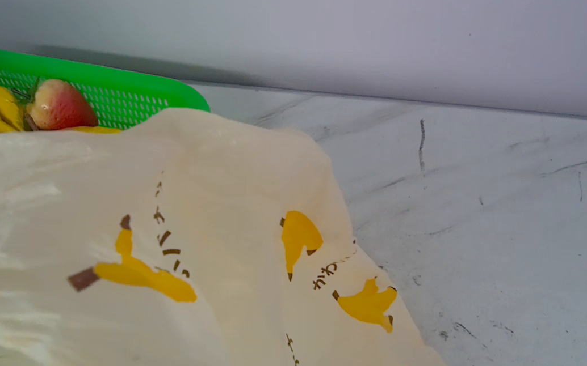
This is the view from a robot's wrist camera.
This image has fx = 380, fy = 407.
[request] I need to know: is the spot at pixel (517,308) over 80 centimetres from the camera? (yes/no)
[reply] no
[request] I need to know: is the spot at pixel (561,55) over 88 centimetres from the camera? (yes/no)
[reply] no
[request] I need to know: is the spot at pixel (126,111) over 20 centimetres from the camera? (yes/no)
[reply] yes
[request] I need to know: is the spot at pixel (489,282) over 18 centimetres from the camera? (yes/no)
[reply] yes
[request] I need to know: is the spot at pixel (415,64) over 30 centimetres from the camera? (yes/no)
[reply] yes
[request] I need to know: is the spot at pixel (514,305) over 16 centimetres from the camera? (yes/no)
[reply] yes
